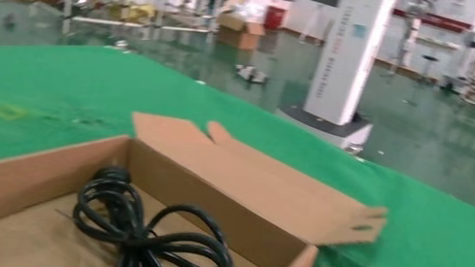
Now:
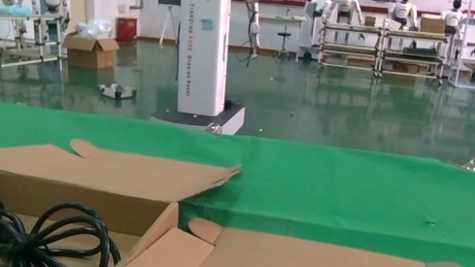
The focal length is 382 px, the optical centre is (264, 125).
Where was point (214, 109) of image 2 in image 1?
[340, 118]
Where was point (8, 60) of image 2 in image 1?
[169, 24]
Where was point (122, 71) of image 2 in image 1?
[260, 56]
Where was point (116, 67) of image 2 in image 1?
[255, 51]
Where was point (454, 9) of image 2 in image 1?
out of view
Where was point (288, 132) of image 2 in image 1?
[409, 164]
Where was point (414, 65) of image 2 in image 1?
out of view
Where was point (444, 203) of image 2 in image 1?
out of view
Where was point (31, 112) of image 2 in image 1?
[178, 79]
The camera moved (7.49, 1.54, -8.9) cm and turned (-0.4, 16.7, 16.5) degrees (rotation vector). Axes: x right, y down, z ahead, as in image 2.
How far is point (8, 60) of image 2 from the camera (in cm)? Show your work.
In image 1: (169, 24)
Lens distortion: small
With the camera's turn undone = (169, 24) rotated by (0.4, -16.7, -16.5) degrees = (8, 60)
Parallax in x = 8 - 8 = 0 px, too small to triangulate
Depth by eye ~ 472.8 cm
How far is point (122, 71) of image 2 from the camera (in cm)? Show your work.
In image 1: (260, 56)
Lens distortion: small
With the camera's turn undone = (260, 56) rotated by (0.4, -16.7, -16.5) degrees = (125, 70)
Parallax in x = 125 - 122 = 3 px, too small to triangulate
Depth by eye ~ 504.5 cm
